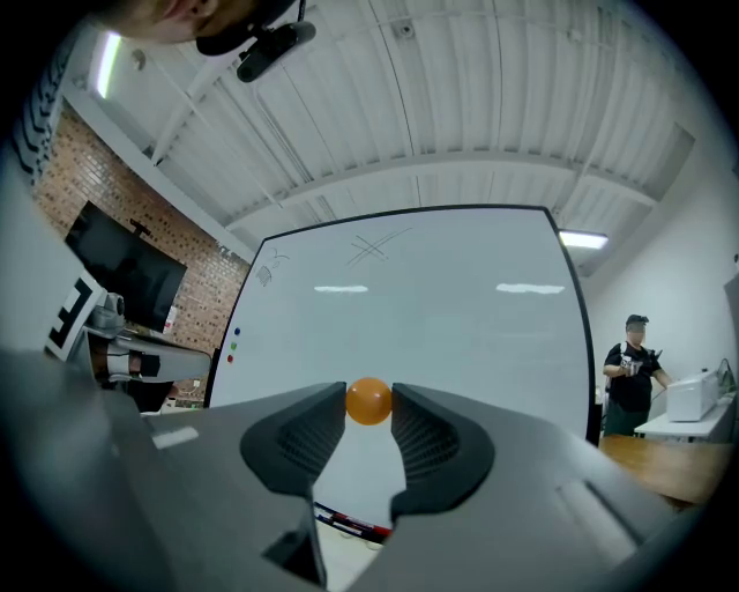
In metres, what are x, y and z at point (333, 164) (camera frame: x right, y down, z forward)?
(-0.399, -1.370, 1.584)

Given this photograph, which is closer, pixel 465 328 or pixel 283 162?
pixel 465 328

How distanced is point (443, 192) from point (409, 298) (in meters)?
1.954

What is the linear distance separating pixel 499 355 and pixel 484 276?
19.1cm

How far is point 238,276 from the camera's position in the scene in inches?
99.63

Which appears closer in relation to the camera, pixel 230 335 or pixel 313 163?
pixel 230 335

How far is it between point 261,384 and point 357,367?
1.082 feet

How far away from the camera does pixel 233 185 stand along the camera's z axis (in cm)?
174.5

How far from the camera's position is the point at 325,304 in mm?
505

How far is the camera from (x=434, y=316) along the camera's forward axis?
0.390 m

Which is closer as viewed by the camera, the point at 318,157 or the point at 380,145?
the point at 380,145

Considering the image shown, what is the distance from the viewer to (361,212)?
85.49 inches

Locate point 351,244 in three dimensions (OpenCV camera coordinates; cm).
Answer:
(-6.6, -16.9, 58.2)

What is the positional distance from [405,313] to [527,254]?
0.370 m

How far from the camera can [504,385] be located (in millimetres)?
278

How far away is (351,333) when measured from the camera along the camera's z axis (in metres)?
0.438

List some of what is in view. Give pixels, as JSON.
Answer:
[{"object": "person", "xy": [634, 376]}]

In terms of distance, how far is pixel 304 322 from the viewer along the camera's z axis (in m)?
0.502
